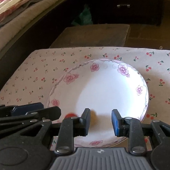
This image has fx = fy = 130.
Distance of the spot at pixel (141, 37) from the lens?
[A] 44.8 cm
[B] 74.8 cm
B
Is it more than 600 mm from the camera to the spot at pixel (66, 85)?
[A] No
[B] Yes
A
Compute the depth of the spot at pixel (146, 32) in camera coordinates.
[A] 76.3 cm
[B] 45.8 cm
A
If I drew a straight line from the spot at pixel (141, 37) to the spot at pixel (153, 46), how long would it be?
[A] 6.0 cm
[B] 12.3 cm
B
